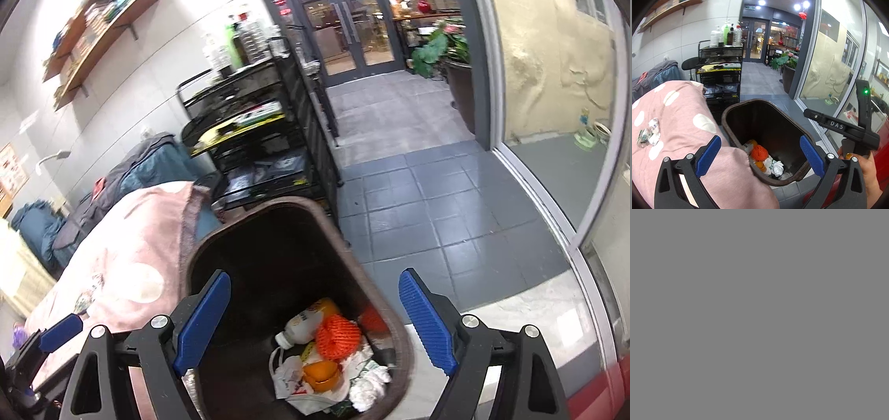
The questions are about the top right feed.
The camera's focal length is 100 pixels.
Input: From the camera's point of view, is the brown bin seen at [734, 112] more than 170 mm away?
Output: Yes.
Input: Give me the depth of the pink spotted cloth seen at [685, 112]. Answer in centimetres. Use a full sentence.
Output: Relative to the camera, the pink spotted cloth seen at [685, 112] sits at a depth of 20.4 cm.
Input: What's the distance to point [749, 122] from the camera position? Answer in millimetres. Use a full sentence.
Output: From where the picture was taken, point [749, 122] is about 441 mm away.
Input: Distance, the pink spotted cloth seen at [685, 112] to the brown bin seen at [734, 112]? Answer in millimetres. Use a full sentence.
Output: In the real scene, the pink spotted cloth seen at [685, 112] and the brown bin seen at [734, 112] are separated by 179 mm, point to point.
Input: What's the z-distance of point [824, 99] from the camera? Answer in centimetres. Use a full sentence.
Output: In this image, the depth of point [824, 99] is roughly 179.6 cm.
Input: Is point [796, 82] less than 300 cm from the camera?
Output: Yes.
